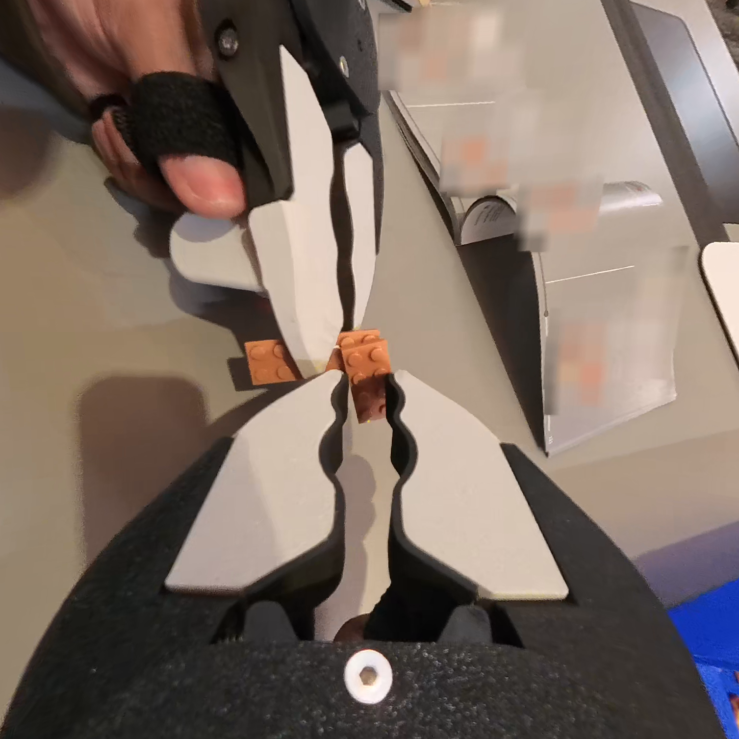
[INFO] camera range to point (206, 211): 13 centimetres
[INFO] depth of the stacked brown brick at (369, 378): 15 centimetres
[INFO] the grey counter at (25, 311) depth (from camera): 17 centimetres
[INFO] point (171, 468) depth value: 16 centimetres
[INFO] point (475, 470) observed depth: 9 centimetres
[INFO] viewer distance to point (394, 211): 25 centimetres
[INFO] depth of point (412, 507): 8 centimetres
